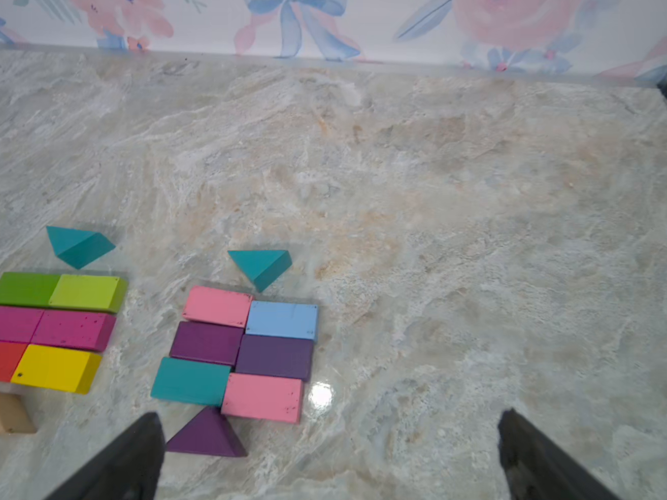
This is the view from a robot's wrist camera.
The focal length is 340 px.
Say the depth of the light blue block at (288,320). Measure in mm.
Approximately 301 mm.
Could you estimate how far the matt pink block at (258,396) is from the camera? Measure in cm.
It's about 27.4 cm away.
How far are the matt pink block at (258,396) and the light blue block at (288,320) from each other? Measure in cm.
Close to 6.1 cm.
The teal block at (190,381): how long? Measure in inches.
It measures roughly 2.3 in.
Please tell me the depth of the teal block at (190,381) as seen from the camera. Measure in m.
Roughly 0.281 m from the viewpoint.
